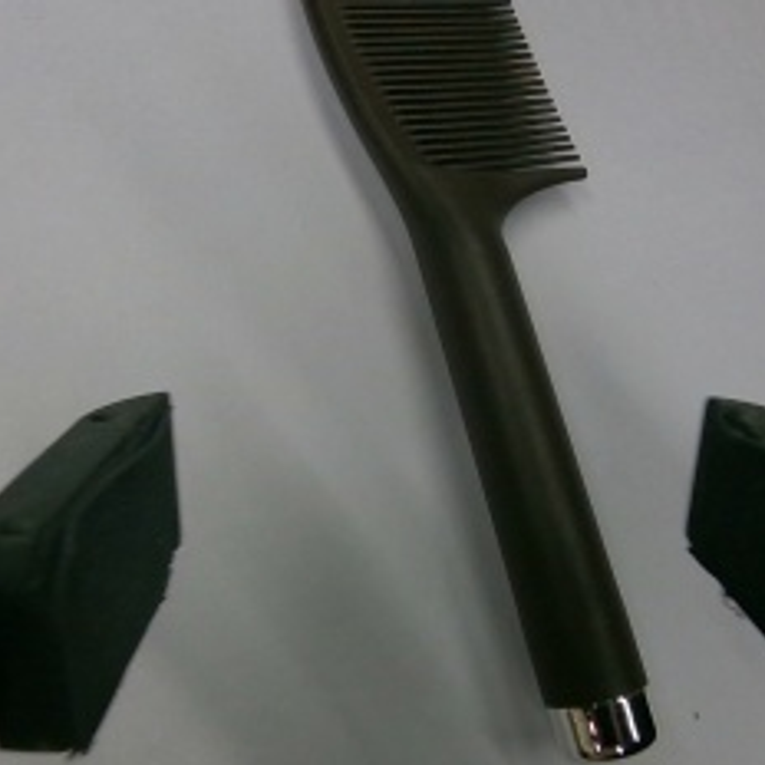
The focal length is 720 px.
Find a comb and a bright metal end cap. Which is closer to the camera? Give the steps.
Comb: at (430, 64), depth ~ 16.2 cm
Bright metal end cap: at (611, 733), depth ~ 12.3 cm
Compare the depths: 12.3 < 16.2
Closer to the camera: bright metal end cap
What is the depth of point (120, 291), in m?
0.144
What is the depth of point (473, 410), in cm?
14.2
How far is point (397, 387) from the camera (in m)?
0.149
